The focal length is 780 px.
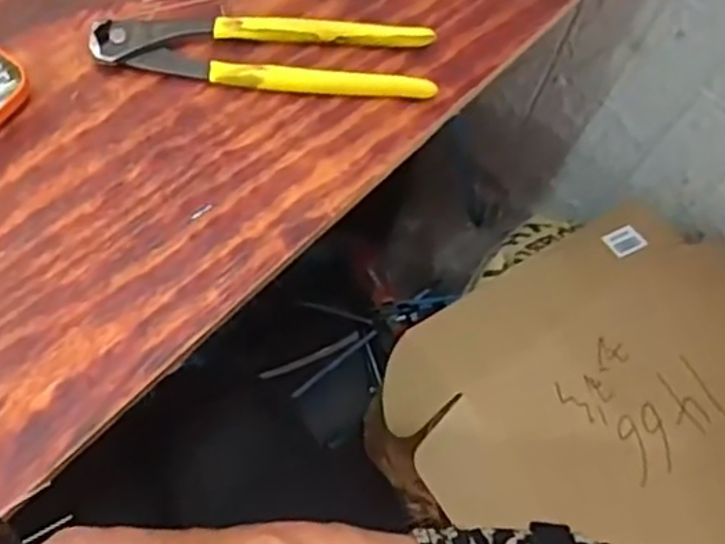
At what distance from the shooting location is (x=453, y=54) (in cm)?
49.4

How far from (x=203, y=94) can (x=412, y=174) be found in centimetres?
76.9

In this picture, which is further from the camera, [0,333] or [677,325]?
[677,325]

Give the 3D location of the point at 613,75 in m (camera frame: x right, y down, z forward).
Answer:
(0.292, -0.230, 0.906)

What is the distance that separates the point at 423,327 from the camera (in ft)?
2.502

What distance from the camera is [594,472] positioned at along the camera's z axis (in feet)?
2.403

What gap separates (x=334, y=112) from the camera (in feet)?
1.547

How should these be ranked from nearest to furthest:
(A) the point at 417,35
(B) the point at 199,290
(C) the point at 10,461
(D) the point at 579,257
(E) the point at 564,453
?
(C) the point at 10,461 → (B) the point at 199,290 → (A) the point at 417,35 → (E) the point at 564,453 → (D) the point at 579,257

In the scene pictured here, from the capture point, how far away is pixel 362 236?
1.226 metres

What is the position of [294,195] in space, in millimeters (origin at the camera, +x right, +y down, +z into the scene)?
(-39, -45, 450)

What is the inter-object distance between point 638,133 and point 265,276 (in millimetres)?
665

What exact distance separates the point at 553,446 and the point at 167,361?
440mm

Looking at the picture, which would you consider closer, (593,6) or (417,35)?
(417,35)

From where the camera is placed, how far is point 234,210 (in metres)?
0.442

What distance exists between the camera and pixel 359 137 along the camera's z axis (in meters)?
0.468

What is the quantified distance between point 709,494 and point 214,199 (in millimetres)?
603

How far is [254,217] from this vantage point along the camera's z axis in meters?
0.442

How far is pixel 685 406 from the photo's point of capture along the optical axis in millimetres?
772

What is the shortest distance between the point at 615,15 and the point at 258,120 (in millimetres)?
539

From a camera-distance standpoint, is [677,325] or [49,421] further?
[677,325]

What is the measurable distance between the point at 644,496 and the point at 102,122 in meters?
0.576

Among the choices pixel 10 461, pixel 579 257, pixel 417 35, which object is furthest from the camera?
pixel 579 257

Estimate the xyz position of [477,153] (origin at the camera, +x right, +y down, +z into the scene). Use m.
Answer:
(0.173, -0.179, 1.178)
